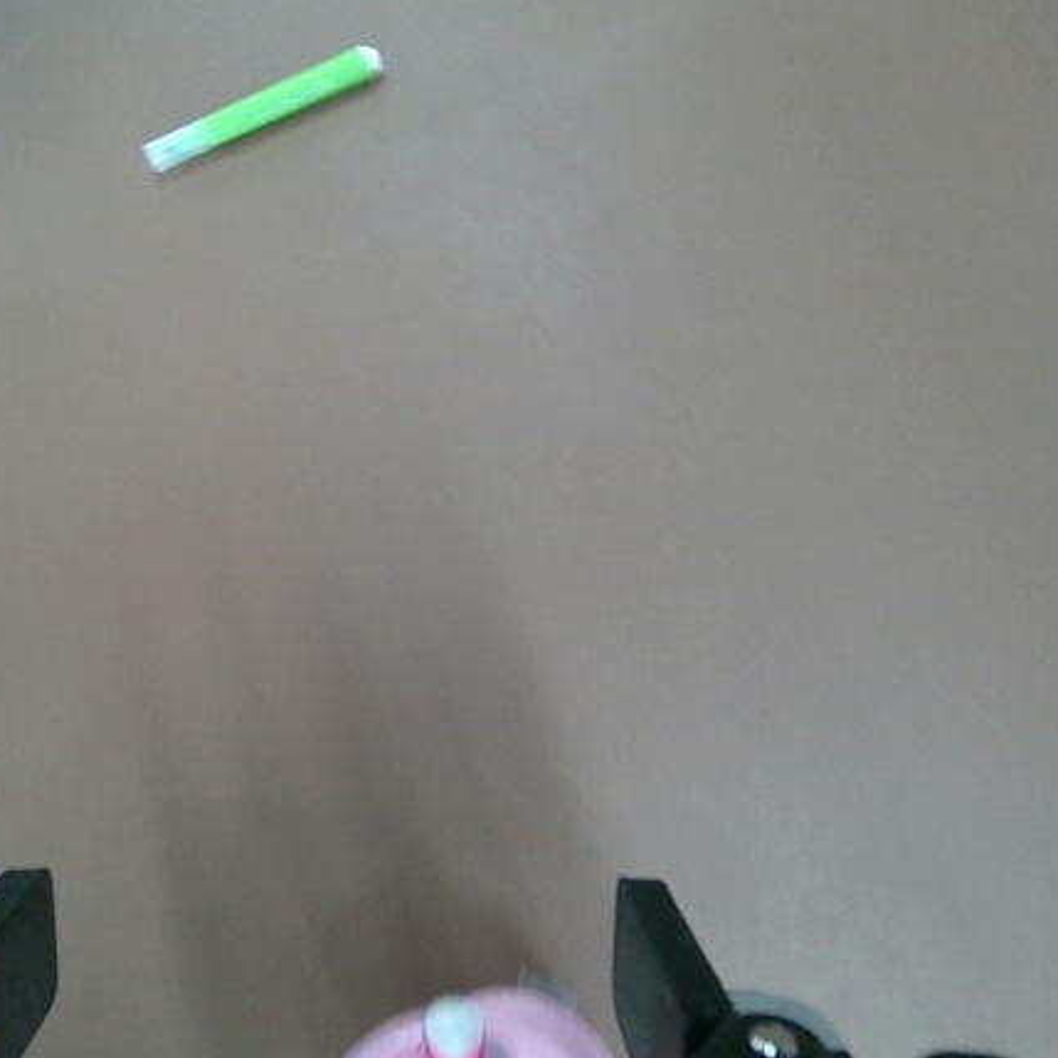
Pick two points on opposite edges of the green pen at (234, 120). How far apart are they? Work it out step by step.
Actual size ≈ 13.6 cm
Edge pixels: (146, 159), (379, 57)
Size in pixels = √((379 - 146)² + (159 - 57)²) = 254 px
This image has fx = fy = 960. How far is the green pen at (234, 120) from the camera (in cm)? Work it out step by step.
Depth = focal length × actual size / size in pixels = 960 × 13.6 / 254 = 51.4 cm
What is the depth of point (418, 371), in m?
0.436
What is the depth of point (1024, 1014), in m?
0.305
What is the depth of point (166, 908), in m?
0.379
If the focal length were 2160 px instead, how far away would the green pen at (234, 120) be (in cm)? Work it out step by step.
Depth = focal length × actual size / size in pixels = 2160 × 13.6 / 254 = 115.7 cm
